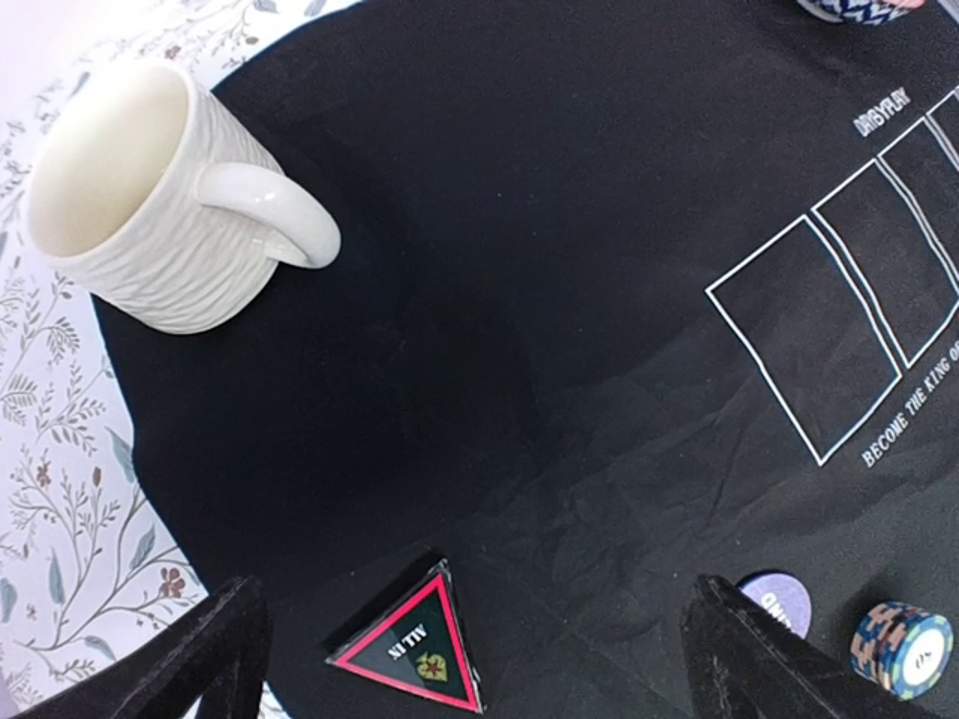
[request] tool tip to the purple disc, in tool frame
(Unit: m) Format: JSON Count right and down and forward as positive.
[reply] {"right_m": 0.131, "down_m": 0.083, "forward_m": 0.052}
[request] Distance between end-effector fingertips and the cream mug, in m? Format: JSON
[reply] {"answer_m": 0.150}
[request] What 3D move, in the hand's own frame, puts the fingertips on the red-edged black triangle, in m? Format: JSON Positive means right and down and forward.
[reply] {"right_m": -0.025, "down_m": 0.094, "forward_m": 0.047}
